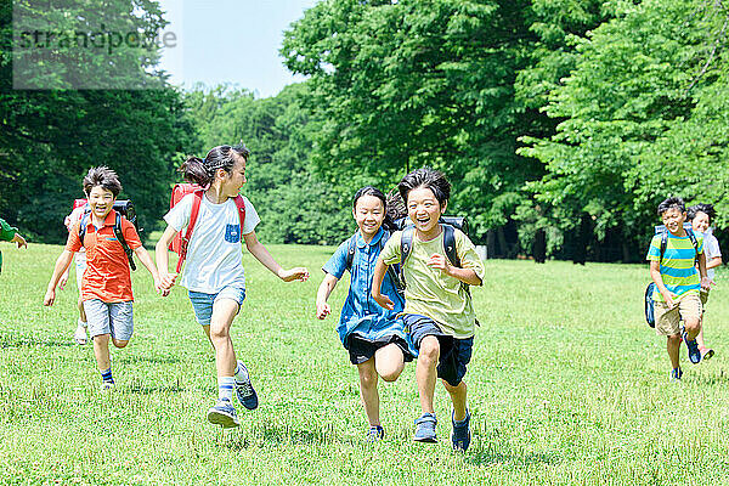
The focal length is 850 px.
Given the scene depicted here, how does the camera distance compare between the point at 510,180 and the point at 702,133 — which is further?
the point at 510,180

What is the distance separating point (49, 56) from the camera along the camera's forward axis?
130ft

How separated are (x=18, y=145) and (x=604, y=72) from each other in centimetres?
2989

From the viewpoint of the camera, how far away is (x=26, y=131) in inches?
1778

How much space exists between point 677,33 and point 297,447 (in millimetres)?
30201

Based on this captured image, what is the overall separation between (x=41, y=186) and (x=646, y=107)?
106ft

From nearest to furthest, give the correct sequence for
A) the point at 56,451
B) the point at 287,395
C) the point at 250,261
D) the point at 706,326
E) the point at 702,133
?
the point at 56,451
the point at 287,395
the point at 706,326
the point at 702,133
the point at 250,261

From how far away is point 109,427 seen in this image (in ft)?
22.2

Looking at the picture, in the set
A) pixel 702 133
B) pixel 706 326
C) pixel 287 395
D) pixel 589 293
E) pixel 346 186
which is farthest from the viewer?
pixel 346 186

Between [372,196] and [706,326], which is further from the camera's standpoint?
[706,326]

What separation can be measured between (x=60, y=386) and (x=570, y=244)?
2097 inches

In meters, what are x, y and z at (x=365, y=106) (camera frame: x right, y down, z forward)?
(0.03, -6.89, 42.78)

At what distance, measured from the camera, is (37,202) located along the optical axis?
4575 cm

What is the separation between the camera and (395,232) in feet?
20.2

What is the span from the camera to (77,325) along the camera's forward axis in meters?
13.9

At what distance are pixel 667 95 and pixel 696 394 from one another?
2509cm

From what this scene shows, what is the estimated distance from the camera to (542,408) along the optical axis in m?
8.25

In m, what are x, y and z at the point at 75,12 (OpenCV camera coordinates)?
(-13.55, -10.81, 39.84)

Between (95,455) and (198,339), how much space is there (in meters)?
6.99

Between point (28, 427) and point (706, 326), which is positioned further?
point (706, 326)

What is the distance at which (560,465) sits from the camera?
598 centimetres

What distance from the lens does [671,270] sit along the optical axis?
987 cm

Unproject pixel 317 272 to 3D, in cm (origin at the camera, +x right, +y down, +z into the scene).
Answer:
(-176, 112, 3186)
